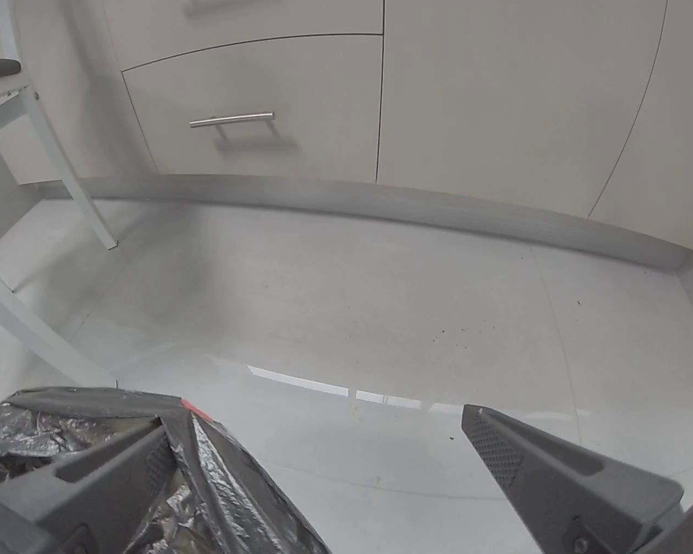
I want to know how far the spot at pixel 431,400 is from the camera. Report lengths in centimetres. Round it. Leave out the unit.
33
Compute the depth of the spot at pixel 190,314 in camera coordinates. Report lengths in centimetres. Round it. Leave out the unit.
41
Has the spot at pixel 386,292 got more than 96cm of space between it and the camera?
no
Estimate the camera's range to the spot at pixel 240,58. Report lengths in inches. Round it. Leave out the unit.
13
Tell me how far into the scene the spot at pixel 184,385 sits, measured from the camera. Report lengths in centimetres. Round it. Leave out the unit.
33
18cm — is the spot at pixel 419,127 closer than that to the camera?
no
